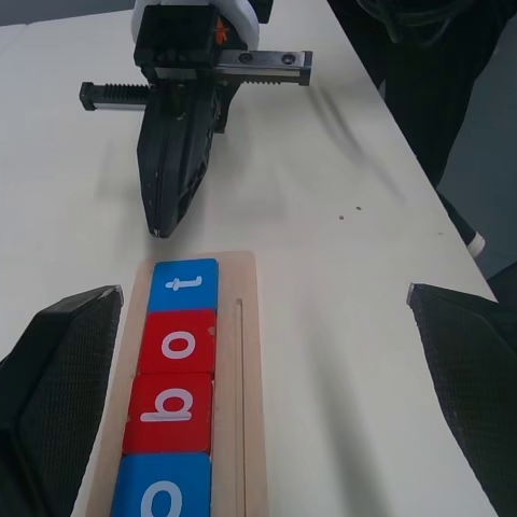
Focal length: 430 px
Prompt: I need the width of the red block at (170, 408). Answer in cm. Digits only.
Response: 3.2

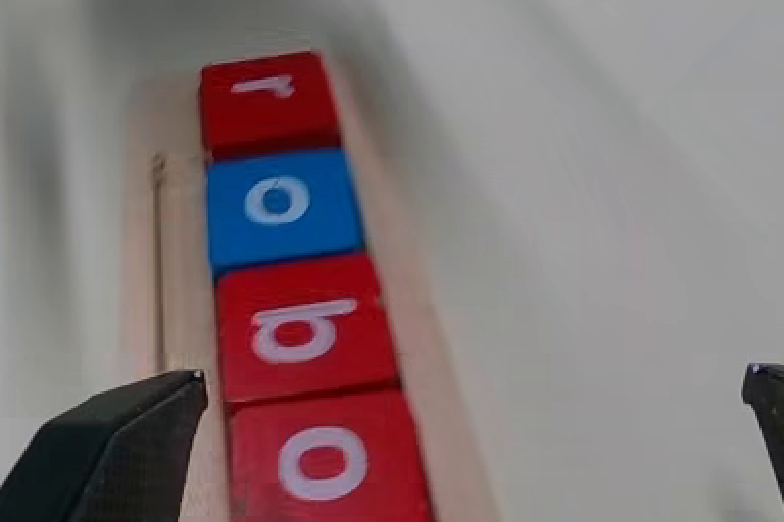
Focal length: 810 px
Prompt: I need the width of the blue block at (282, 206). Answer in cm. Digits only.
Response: 3.1

